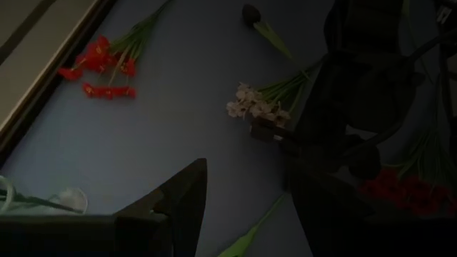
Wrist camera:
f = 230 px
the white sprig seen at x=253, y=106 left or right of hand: Right
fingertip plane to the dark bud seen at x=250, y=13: 43.0 centimetres
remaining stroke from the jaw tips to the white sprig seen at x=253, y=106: 27.3 centimetres
